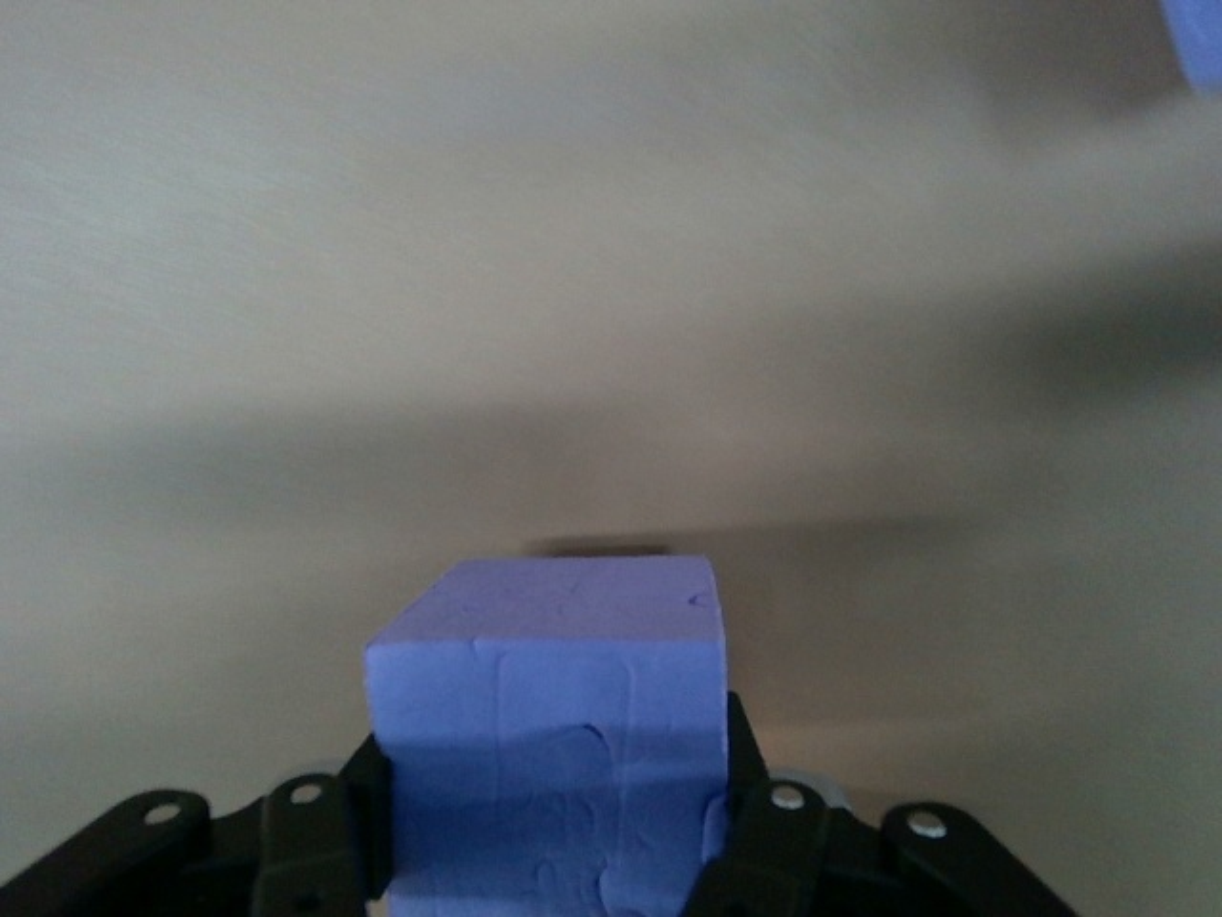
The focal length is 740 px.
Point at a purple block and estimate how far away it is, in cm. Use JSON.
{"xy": [548, 692], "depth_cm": 11.5}
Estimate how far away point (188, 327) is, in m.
0.184
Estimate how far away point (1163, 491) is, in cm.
18.8
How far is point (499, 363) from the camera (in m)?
0.184
